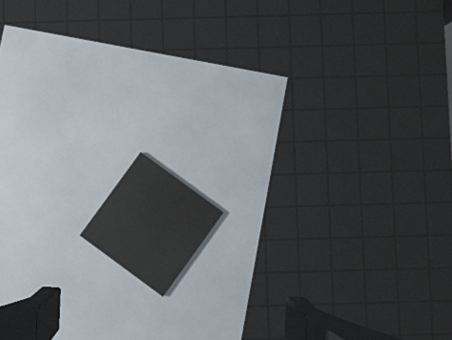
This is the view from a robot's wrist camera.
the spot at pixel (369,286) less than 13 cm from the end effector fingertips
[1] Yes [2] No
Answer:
[2]
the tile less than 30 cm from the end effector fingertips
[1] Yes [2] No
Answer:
[1]
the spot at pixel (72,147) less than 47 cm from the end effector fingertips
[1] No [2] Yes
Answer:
[2]
